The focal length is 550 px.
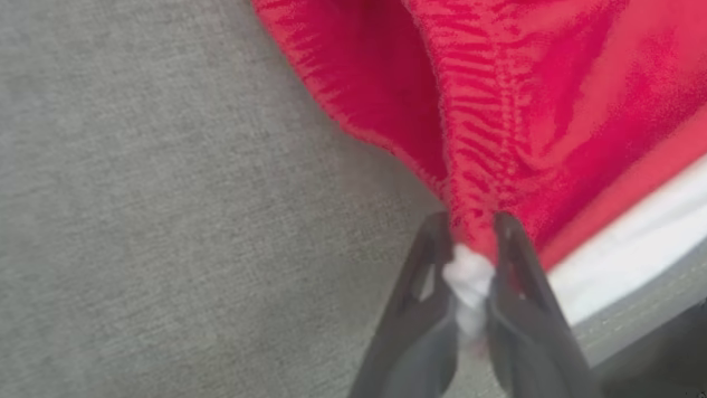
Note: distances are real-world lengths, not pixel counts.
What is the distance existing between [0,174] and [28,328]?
0.032 metres

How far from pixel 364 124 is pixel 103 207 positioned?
59 mm

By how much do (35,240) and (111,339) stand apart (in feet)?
0.084

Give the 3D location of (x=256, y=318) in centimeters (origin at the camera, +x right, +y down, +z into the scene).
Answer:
(-2.2, 2.8, 13.9)

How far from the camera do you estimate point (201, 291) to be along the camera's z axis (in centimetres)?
13.7

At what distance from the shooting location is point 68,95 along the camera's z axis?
0.430 ft

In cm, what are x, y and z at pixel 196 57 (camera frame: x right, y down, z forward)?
(-3.6, -3.3, 13.7)

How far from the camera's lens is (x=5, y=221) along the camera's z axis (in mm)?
128

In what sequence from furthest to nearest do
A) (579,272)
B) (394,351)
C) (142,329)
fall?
(142,329) → (579,272) → (394,351)

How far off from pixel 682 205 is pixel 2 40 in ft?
0.492

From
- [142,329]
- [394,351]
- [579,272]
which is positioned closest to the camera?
[394,351]

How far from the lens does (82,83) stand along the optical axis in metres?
0.132

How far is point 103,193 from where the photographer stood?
133 mm

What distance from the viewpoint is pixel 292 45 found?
137mm

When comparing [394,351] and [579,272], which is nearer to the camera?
[394,351]

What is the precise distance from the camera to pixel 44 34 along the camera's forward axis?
5.12 inches

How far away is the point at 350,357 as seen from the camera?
0.471 feet

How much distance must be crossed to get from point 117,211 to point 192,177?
16mm

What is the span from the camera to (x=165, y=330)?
135 millimetres

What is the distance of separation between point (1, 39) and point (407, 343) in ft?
0.361

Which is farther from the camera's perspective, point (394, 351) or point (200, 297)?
point (200, 297)

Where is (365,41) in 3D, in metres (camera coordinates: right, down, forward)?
(0.003, -0.039, 0.137)
